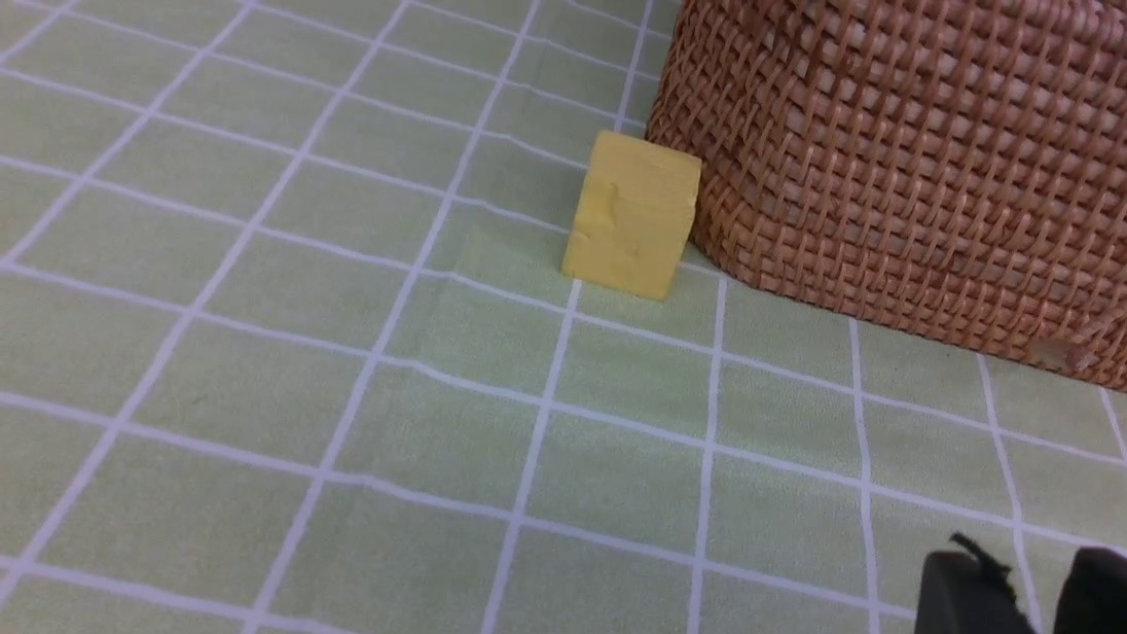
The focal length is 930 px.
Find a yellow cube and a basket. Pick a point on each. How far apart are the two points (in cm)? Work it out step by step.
Yellow cube: at (630, 215), depth ~ 27.1 cm
Basket: at (977, 175), depth ~ 27.2 cm
Gap in the image plane ~ 10.2 cm
Depth gap = 27.2 - 27.1 = 0.1 cm
Straight-line distance = sqrt(gap in the image plane**2 + depth gap**2) = sqrt(10.2**2 + 0.1**2) = 10.2 cm
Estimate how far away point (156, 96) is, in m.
0.292
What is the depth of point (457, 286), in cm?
27.2
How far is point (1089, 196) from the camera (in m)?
0.273
